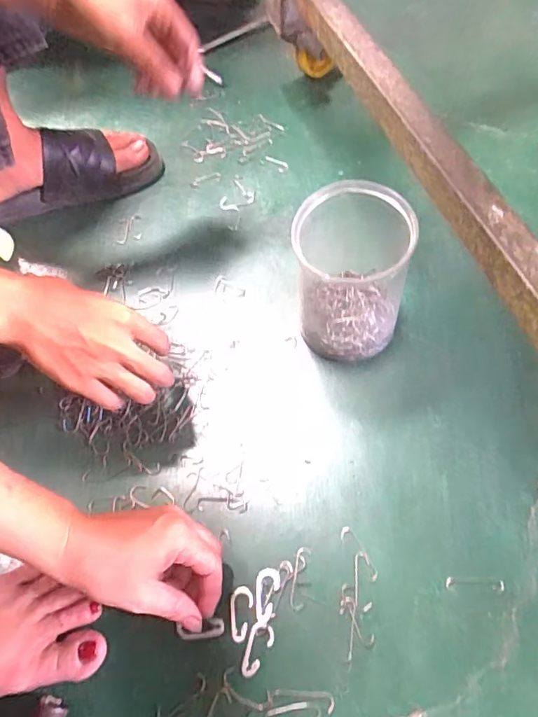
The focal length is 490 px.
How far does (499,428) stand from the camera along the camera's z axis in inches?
17.20

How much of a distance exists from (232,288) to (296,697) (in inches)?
15.11

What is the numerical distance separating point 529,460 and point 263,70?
693 millimetres

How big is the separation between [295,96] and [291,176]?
20.0cm

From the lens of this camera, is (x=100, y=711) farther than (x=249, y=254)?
No

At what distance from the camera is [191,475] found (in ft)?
1.444

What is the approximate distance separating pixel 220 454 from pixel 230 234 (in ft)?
0.915

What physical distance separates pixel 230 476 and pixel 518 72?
2.419 ft

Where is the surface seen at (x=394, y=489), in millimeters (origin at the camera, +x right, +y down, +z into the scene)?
(108, 112, 419)

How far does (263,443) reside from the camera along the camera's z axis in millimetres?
446

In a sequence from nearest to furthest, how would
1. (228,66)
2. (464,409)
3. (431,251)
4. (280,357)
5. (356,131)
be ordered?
(464,409), (280,357), (431,251), (356,131), (228,66)

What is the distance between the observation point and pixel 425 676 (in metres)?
0.348

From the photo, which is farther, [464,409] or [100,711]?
[464,409]

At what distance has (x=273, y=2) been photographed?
667 mm

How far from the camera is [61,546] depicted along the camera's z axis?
309mm

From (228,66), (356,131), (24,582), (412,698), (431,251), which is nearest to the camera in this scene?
(412,698)

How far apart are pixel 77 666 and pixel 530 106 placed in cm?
84.5

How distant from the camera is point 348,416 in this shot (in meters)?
0.459

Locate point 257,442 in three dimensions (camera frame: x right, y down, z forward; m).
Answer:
(-0.011, 0.077, 0.447)

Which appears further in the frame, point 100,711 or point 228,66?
point 228,66

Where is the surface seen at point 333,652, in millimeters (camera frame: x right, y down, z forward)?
(48, 217, 360)

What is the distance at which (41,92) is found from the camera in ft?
2.524

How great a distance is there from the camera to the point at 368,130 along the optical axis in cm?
64.5
